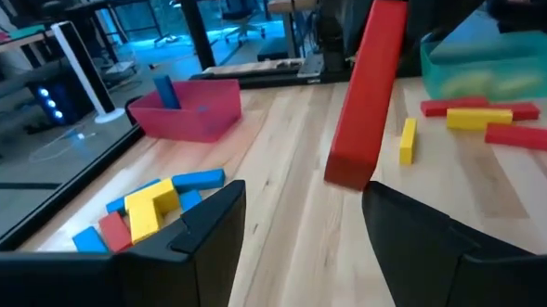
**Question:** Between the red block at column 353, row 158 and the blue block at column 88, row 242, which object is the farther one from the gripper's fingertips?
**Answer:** the blue block

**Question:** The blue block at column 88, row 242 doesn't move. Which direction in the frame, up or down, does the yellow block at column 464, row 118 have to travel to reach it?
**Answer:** down

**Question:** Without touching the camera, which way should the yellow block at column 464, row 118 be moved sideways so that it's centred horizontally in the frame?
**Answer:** left

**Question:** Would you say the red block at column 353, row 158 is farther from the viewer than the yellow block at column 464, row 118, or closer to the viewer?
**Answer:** closer

